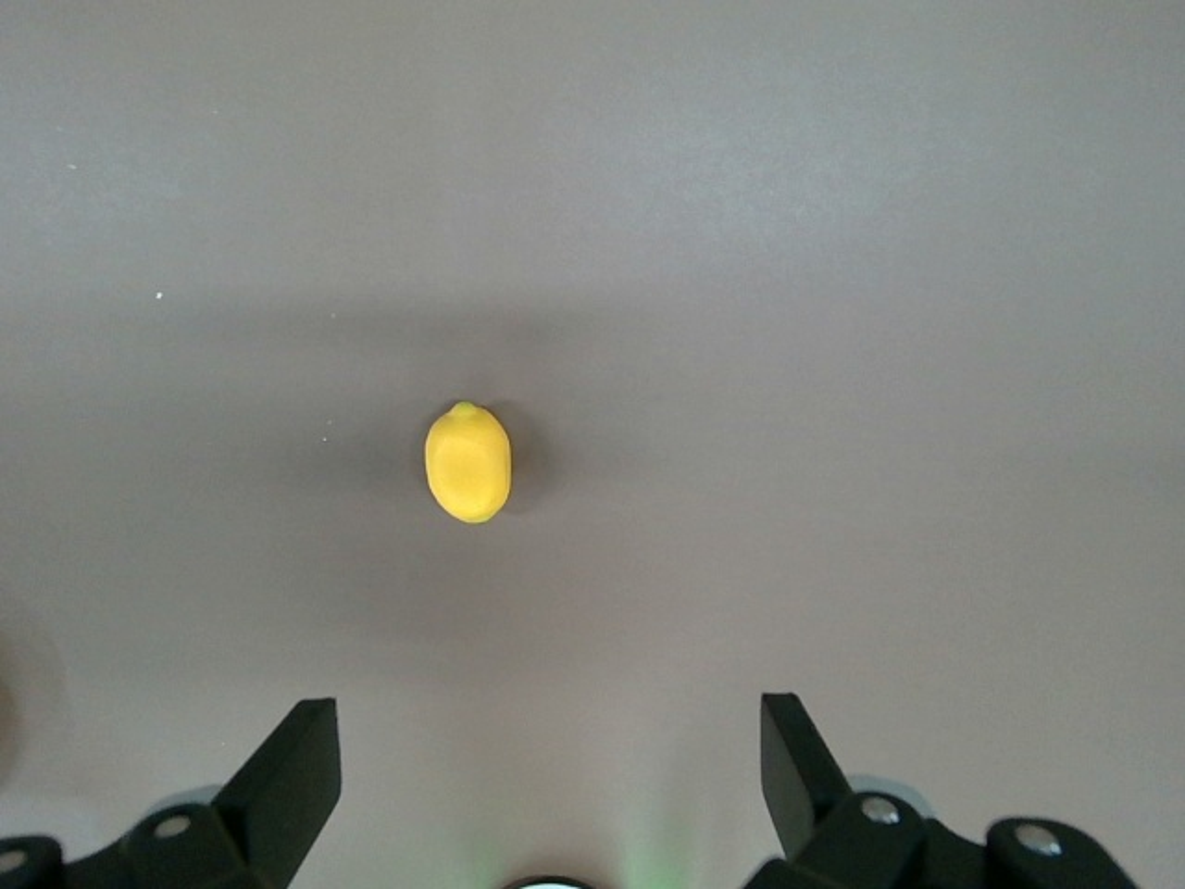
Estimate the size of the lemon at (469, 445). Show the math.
Physical size ≈ 8.9 cm
Edge pixels: (469, 400), (469, 523)
Size in the image = 523 − 400 = 123 px
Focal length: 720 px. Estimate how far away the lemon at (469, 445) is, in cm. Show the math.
Distance from the camera = focal length × physical size / size in the image = 720 × 8.9 / 123 = 52.1 cm
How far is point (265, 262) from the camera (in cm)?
52.6
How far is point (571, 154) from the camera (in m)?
0.496
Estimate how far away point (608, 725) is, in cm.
62.6
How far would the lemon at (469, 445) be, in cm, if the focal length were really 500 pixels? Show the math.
Distance from the camera = focal length × physical size / size in the image = 500 × 8.9 / 123 = 36.2 cm
